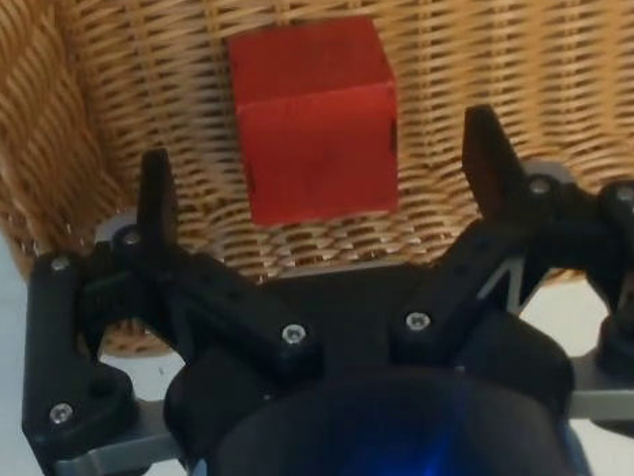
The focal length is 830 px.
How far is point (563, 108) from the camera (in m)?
0.324
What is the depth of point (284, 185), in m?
0.277
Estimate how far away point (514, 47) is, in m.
0.308
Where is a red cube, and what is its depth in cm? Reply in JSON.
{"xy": [314, 85], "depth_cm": 26.2}
